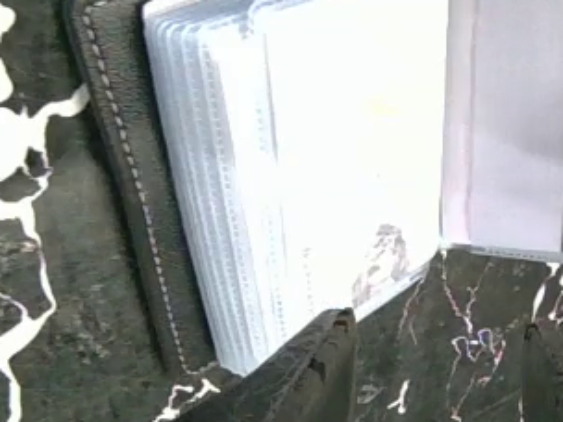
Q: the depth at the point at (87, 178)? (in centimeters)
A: 17.9 centimeters.
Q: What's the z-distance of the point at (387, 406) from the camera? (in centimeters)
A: 27.7 centimeters.
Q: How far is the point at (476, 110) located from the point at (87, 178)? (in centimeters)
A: 9.5 centimeters.
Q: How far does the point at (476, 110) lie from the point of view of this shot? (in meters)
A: 0.204 meters.
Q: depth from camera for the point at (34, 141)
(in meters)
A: 0.169 meters.
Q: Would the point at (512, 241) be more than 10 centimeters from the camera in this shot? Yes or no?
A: Yes.
